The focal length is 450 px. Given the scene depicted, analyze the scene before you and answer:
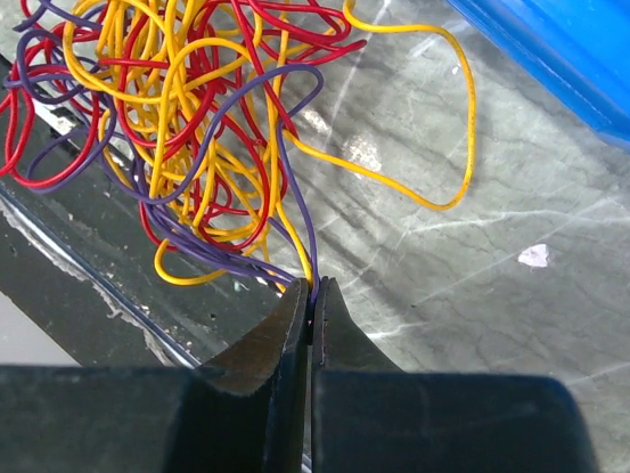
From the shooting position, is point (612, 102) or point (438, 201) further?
point (438, 201)

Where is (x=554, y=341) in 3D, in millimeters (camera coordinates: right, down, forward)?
(85, 37, 155)

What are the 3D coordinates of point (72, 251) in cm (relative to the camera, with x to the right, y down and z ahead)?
(-12.5, 0.8, 23.4)

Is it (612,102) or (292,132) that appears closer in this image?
(612,102)

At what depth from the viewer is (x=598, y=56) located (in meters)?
0.086

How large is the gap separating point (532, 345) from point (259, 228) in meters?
0.108

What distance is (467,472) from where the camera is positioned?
29mm

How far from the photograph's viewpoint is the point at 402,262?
0.170 metres

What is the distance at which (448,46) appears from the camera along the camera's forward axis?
146 mm

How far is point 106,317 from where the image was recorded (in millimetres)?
233

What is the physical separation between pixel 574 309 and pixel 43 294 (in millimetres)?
256

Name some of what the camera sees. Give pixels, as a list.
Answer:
- cables (176,111)
- purple cable (301,205)

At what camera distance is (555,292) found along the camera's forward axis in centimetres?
15.1

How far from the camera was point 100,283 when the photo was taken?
0.231 metres

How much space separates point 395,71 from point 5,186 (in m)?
0.214

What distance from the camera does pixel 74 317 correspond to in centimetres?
24.2
